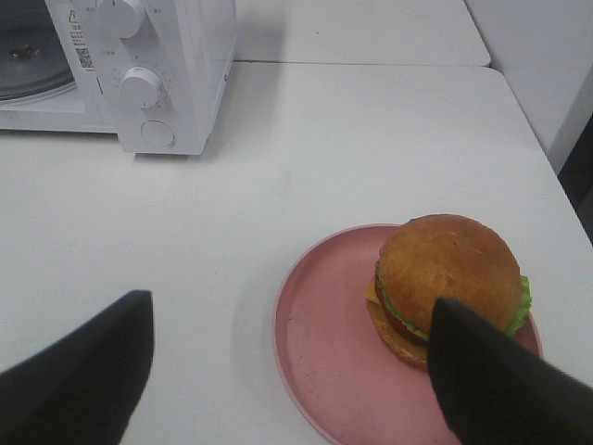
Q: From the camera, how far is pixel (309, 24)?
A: Close to 30.5 inches.
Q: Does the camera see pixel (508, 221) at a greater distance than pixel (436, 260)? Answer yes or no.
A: Yes.
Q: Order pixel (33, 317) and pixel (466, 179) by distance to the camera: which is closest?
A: pixel (33, 317)
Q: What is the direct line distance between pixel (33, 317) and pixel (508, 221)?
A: I get 17.6 inches.
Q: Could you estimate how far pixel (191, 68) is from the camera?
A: Pixel (191, 68) sits about 18.2 inches away.
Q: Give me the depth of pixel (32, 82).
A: Looks like 21.4 inches.
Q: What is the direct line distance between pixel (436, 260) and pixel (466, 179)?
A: Looks like 8.8 inches.
